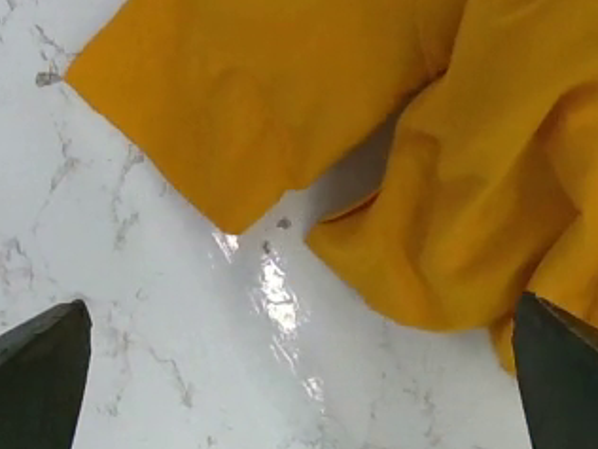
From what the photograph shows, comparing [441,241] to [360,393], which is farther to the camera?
[360,393]

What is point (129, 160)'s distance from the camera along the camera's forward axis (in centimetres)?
29.6

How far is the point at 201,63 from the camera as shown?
287 millimetres

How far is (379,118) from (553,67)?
0.089m

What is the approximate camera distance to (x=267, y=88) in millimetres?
283

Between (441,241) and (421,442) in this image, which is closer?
(441,241)

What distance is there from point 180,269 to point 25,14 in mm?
118

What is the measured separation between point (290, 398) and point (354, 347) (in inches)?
1.33

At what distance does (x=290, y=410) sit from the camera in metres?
0.302

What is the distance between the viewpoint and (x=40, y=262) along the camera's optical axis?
0.302m

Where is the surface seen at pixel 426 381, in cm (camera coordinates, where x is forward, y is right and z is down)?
(29.8, 5.1, 6.3)

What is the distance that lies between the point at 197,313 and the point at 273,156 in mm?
71

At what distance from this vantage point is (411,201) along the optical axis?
249 millimetres

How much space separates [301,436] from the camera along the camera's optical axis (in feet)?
0.994

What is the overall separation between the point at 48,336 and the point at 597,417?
8.7 cm

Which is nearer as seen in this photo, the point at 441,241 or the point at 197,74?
the point at 441,241

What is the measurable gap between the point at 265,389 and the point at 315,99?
11.8 centimetres

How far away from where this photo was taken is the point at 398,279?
26.2 centimetres

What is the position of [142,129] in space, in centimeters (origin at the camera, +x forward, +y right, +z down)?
(29.1, -6.1, -3.7)

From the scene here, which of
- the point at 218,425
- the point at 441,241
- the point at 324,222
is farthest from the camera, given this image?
the point at 218,425

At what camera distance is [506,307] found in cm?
24.6

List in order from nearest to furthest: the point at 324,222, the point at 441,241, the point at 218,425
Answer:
the point at 441,241 → the point at 324,222 → the point at 218,425

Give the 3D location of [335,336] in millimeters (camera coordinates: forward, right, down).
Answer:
(298, 15, 45)
